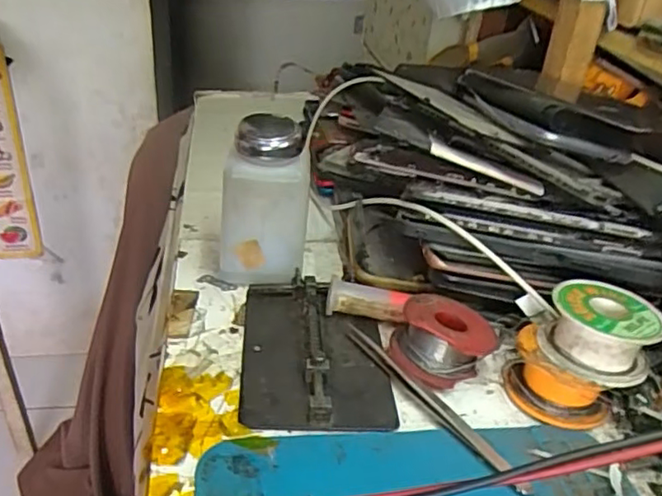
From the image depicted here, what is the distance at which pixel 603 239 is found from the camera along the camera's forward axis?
372mm

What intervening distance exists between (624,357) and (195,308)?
0.237 m

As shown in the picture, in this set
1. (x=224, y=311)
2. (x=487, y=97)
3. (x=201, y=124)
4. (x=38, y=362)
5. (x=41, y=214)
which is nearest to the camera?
(x=224, y=311)

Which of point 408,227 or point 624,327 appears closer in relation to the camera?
point 624,327

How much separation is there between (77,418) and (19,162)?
62.3 cm

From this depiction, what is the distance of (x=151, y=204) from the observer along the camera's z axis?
117.0cm

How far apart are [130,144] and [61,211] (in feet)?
0.875

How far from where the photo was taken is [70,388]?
1.717m

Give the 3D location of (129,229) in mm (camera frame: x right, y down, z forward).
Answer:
(-412, -38, 1241)

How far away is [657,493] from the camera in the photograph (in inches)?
11.35

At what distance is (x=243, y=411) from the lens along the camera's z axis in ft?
0.987

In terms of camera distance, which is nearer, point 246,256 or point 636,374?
point 636,374

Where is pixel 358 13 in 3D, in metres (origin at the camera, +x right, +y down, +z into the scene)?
(0.088, -0.779, 2.086)

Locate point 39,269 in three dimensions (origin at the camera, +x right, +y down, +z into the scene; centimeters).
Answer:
(-75.5, 5.7, 155.3)

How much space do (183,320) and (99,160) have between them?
3.972 feet

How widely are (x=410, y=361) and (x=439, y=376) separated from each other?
0.71 inches

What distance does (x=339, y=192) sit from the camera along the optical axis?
0.510 metres

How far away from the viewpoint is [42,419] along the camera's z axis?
151.0cm

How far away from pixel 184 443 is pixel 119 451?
1.034 m

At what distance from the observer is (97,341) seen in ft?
4.310

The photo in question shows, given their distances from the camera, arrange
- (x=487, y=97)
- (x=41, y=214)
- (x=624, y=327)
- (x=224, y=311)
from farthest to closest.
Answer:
(x=41, y=214), (x=487, y=97), (x=224, y=311), (x=624, y=327)

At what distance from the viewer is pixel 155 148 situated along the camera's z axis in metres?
1.149

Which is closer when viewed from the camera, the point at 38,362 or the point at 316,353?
the point at 316,353
